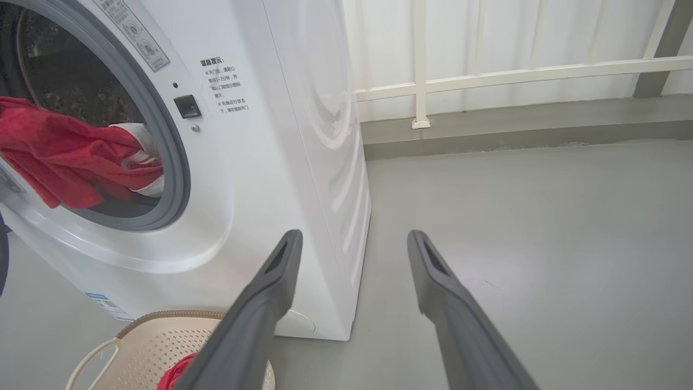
In this image, is the white railing at (x=514, y=73) over 230 cm away from the camera? Write 1 for yes and 0 for no.
0
Is it the spot at (x=336, y=57) or the spot at (x=616, y=229) that's farther from the camera?
The spot at (x=616, y=229) is further away.
From the camera, how far is the spot at (x=444, y=301)?
Its depth is about 7.5 cm.
So how far is the spot at (x=616, y=229) from the white railing at (x=514, y=73)?
It comes to 67.2 cm.
